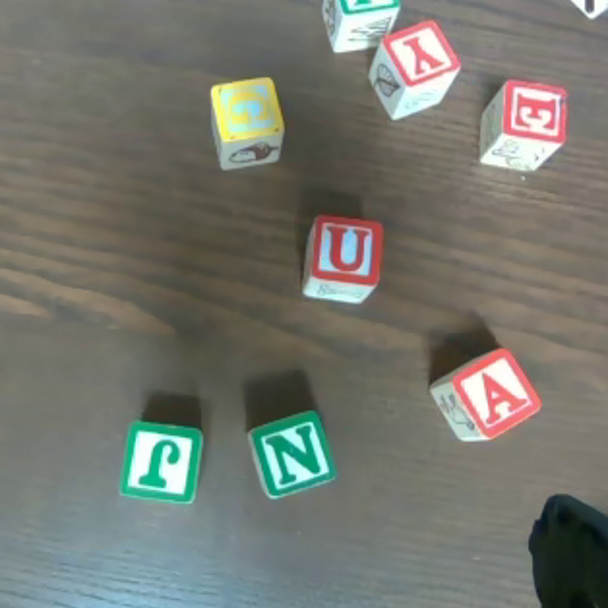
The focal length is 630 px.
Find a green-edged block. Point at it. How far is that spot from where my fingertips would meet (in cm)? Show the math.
Where the fingertips would meet: pixel (229, 533), depth ≈ 9.5 cm
Green-edged block: pixel (291, 448), depth ≈ 25.7 cm
Forward = object depth - fingertip depth = 25.7 - 9.5 = 16.2 cm
Right of the fingertips ≈ 2.3 cm
Down from the fingertips ≈ 2.2 cm
Straight-line distance = sqrt(forward^2 + right^2 + down^2) = sqrt(16.2^2 + 2.3^2 + 2.2^2) = 16.5 cm
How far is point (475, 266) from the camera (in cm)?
31.1
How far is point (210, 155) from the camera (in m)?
0.322
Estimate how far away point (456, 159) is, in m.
0.324
